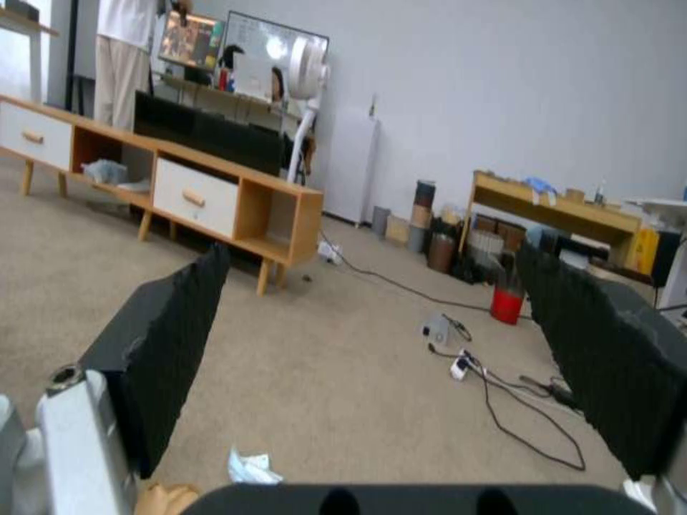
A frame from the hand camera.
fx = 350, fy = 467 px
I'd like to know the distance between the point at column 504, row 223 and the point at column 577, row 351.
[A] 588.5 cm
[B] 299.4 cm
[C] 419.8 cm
[C] 419.8 cm

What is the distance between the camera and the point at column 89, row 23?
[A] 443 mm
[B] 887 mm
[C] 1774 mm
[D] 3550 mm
[D] 3550 mm

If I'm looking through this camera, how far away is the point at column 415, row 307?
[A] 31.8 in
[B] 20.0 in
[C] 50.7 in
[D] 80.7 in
[D] 80.7 in

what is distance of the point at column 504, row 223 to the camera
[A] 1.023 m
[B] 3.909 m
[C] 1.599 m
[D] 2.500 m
[B] 3.909 m

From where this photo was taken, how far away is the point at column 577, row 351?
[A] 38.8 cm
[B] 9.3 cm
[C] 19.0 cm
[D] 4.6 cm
[B] 9.3 cm

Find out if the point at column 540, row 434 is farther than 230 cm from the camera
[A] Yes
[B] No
[B] No

